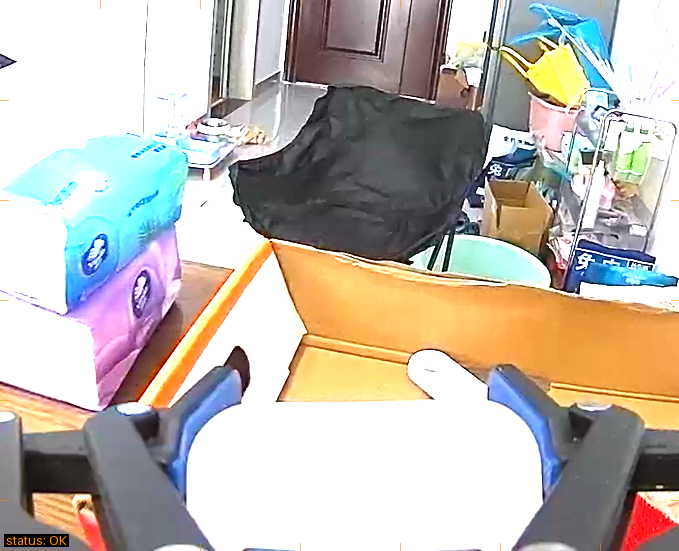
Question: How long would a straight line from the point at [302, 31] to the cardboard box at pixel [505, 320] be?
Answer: Around 4.30 m

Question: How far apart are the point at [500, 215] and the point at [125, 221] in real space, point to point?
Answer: Around 1.80 m

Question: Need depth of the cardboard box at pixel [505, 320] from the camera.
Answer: Around 0.36 m

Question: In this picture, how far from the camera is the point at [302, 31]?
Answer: Around 4.27 m

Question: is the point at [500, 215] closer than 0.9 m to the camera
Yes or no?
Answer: No

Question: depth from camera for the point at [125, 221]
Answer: Around 0.32 m

